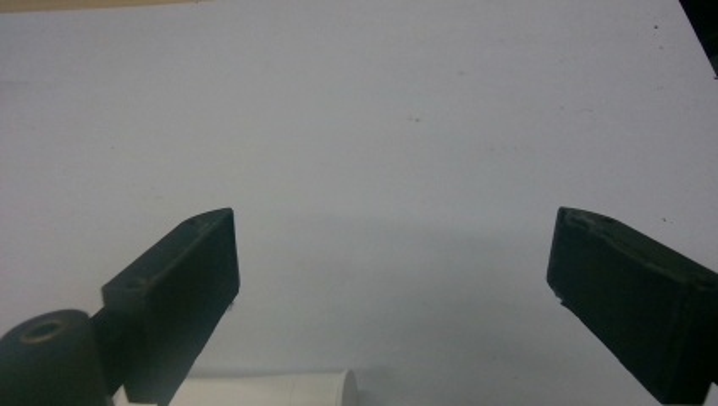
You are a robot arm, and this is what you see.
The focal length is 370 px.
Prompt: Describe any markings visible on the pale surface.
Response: A few tiny dark specks

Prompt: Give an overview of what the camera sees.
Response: Two dark gripper fingers reach in from the lower left and lower right over a mostly bare, pale grey-white surface. A white cylindrical object is partly visible at the bottom edge, left of centre. There is a tan strip at the top left and a black area at the top right corner.

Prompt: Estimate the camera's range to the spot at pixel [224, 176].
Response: 23.2 cm.

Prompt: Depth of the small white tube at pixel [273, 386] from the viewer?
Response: 14.8 cm.

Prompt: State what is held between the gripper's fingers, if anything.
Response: Nothing; the gripper is open and empty

